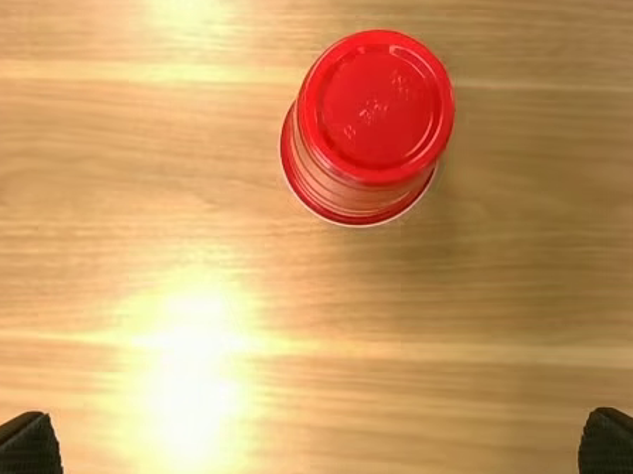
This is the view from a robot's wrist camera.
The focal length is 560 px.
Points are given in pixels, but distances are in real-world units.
Estimate the distance that separates pixel (434, 469) and pixel (620, 122). A rough figure will do. Answer: Approximately 240 millimetres.
Looking at this photo, what's the depth of pixel (473, 304)? A rough figure will do. Answer: Approximately 337 millimetres.
Is pixel (142, 139) less than 600 millimetres away from where the picture was taken? Yes or no? Answer: Yes.
From the camera, how far is pixel (620, 122)? A rough figure will do. Answer: Approximately 333 millimetres.
How far away does pixel (224, 452) sit from the point where this was shot? A rough figure will do. Answer: Approximately 340 millimetres.
What is the Euclidean distance between pixel (435, 40) and pixel (473, 304)? A rough figure will do. Answer: Approximately 160 millimetres.
